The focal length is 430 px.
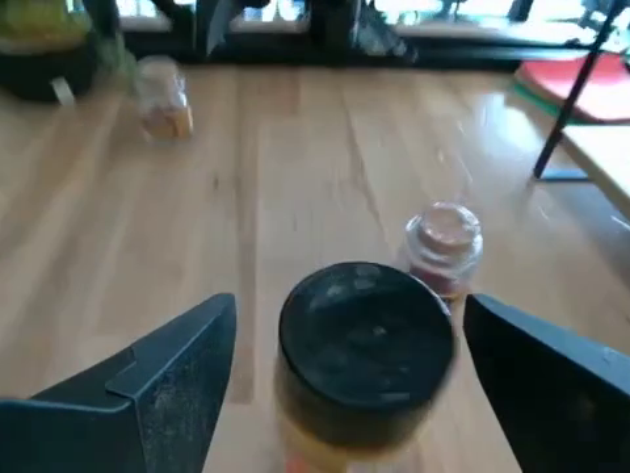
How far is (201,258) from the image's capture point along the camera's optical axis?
269 millimetres

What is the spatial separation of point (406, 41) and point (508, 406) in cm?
51.3

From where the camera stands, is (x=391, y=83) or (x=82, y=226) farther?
(x=391, y=83)

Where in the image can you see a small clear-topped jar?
[445, 250]

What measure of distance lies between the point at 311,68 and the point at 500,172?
252 millimetres

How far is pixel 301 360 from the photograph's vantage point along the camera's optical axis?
103 millimetres

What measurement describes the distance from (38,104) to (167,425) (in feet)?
1.43

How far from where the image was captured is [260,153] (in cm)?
36.0

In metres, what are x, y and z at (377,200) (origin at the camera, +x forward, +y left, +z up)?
(0.323, -0.047, 0.027)

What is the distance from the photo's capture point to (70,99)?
0.40 metres

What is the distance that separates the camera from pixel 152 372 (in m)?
0.07

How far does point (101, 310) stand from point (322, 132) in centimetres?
24.2

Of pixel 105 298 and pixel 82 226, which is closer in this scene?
pixel 105 298

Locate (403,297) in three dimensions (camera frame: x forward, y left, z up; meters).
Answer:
(0.115, -0.024, -0.016)

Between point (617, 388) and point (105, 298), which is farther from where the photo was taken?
point (105, 298)

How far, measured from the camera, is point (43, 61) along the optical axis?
366 millimetres

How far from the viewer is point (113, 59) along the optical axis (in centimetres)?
41.9

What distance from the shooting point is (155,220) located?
292mm
